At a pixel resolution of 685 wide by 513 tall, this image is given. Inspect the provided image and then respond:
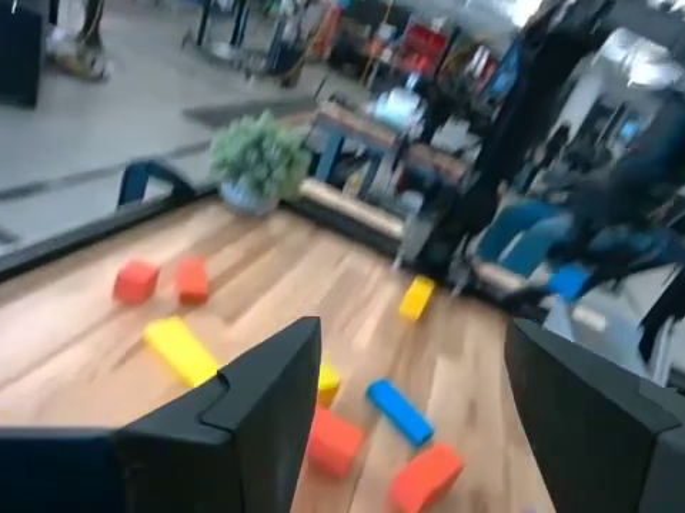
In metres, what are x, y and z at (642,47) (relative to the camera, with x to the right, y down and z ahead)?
(0.321, -0.224, 0.467)

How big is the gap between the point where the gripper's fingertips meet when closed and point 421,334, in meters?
0.520

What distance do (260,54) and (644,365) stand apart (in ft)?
18.542

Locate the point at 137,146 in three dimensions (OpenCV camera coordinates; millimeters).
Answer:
(-1278, -694, 3013)

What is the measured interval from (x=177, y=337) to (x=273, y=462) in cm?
39.3

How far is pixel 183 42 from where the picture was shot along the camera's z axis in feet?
18.212

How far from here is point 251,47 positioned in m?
5.562

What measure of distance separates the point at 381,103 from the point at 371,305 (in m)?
1.814

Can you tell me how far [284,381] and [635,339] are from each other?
76.2 centimetres

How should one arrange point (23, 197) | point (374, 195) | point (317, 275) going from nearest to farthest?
point (317, 275)
point (23, 197)
point (374, 195)

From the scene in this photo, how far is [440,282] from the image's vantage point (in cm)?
76.3

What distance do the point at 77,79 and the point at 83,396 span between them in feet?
13.156

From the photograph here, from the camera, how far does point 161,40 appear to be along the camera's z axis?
5.614 m

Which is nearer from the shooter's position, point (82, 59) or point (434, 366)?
point (434, 366)

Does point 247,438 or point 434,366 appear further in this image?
point 434,366

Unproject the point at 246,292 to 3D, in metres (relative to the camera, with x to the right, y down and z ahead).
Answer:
(-0.113, 0.043, 0.560)

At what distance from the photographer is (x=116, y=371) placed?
40.1 centimetres

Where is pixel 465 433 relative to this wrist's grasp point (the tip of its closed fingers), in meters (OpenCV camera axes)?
(0.111, 0.167, 0.366)

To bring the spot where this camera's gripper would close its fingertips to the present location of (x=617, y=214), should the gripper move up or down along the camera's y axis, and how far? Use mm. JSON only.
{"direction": "up", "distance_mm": 61}

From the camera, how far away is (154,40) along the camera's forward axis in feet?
18.317

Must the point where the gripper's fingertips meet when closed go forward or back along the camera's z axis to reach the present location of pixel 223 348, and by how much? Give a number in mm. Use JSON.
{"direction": "forward", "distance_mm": 360}

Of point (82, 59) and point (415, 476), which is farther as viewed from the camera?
point (82, 59)

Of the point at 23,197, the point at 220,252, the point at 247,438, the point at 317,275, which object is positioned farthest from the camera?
the point at 23,197

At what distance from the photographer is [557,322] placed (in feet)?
2.123

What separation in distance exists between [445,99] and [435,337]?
4.878ft

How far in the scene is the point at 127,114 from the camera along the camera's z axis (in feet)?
11.115

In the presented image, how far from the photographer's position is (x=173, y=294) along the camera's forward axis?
512 millimetres
